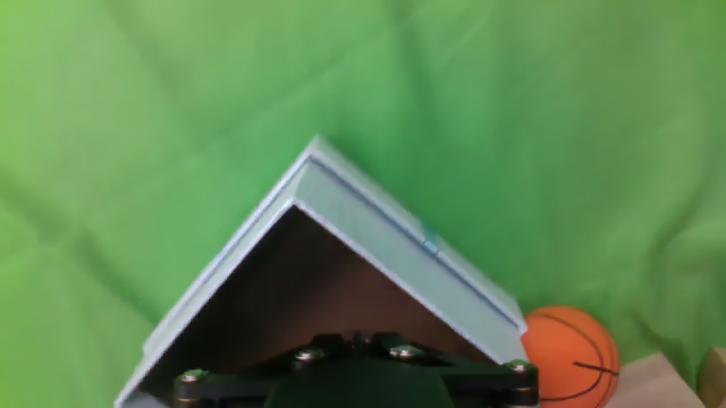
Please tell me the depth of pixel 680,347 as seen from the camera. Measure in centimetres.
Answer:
Roughly 31.6 cm from the viewpoint.
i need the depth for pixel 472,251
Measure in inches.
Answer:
Pixel 472,251 sits about 12.3 in away.
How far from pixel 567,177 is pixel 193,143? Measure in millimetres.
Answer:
Somewhere around 226 mm.
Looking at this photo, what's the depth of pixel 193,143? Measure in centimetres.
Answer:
30.7 cm.
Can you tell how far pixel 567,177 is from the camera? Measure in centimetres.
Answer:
Somewhere near 30.9 cm.
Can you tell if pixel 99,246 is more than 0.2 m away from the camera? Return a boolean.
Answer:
true
